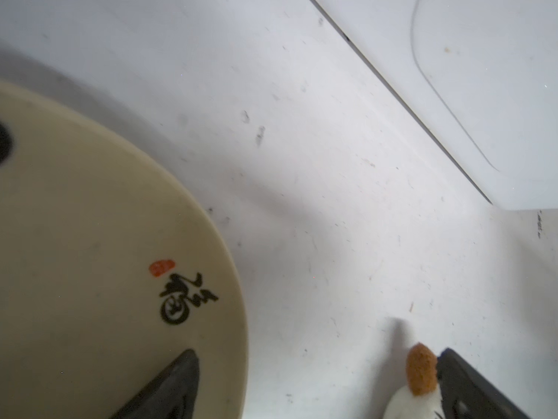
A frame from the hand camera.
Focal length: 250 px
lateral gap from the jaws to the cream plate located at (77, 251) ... 8 cm left
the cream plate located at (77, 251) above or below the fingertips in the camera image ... above
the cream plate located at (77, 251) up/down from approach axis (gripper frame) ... 4 cm up
